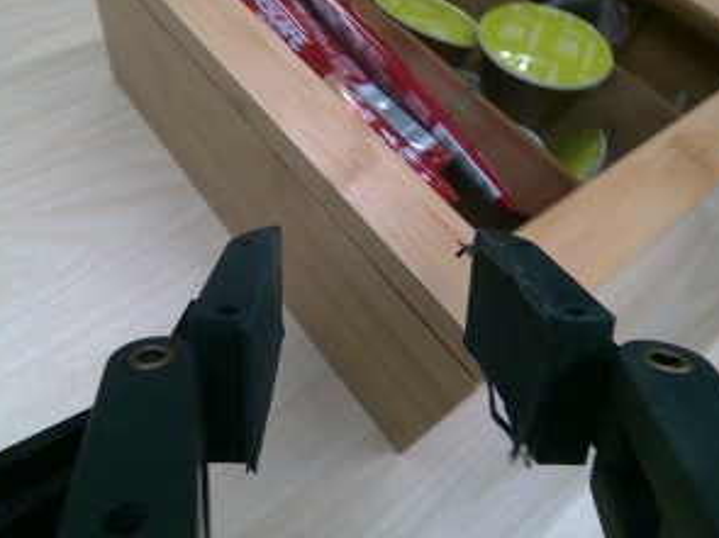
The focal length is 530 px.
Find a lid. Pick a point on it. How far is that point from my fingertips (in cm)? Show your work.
Where the fingertips would meet: at (378, 281), depth ≈ 11.4 cm
Lid: at (547, 47), depth ≈ 20.4 cm
Forward = object depth - fingertip depth = 20.4 - 11.4 = 9.0 cm
Right of the fingertips ≈ 7.3 cm
Down from the fingertips ≈ -8.5 cm
Distance = √(forward² + right² + down²) = √(9.0² + 7.3² + (-8.5)²) = 14.4 cm
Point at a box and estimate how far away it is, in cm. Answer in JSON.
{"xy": [288, 166], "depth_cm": 15.9}
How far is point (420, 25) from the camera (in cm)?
20.9
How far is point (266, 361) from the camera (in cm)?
8.5
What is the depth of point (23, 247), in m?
0.213
